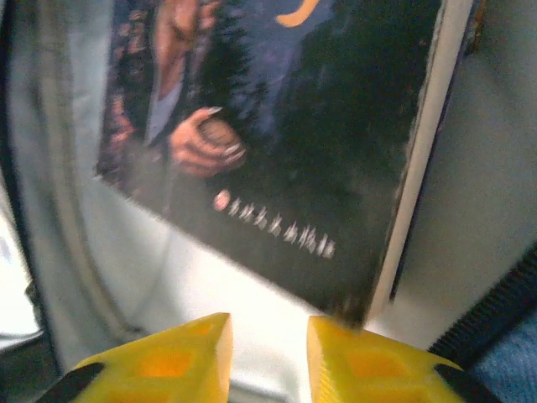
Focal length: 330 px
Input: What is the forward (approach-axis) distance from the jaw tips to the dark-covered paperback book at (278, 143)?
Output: 0.6 cm
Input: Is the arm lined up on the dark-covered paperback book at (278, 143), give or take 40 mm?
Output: no
